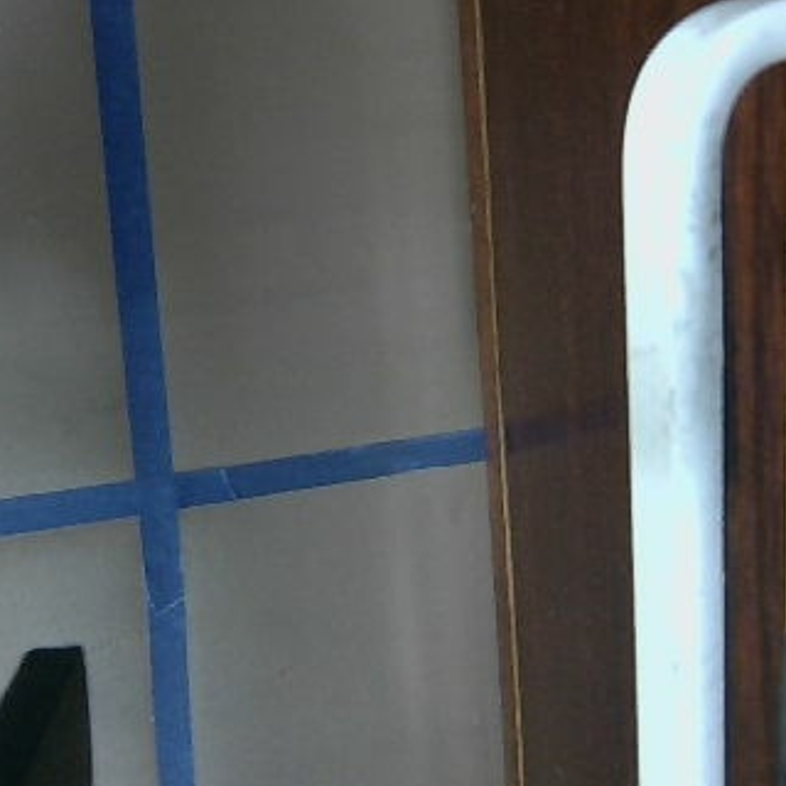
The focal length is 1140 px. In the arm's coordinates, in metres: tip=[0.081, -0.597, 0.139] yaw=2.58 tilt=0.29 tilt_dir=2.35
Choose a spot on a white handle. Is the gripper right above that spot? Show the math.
White handle: pixel (671, 399)
Where the gripper would land: (237, 386)
Gap right in the image ~ 0.028 m
Gap up in the image ~ 0.041 m
Image right, in the arm's axes = (cos(yaw), sin(yaw)) = (cos(2.58), sin(2.58)) = (-0.846, 0.533)
Image up, in the arm's axes = (-sin(yaw), cos(yaw)) = (-0.533, -0.846)
Move = gap right * image right + gap up * image up = 0.028 * (-0.846, 0.533) + 0.041 * (-0.533, -0.846) = (-0.046, -0.020) m
New position = tip + move = (0.081, -0.597) + (-0.046, -0.020) = (0.035, -0.617) m
Distance to move = sqrt((-0.046)**2 + (-0.020)**2) = 0.050 m
Lined up (within 0.02 m)? 0.050 >= 0.02, so no
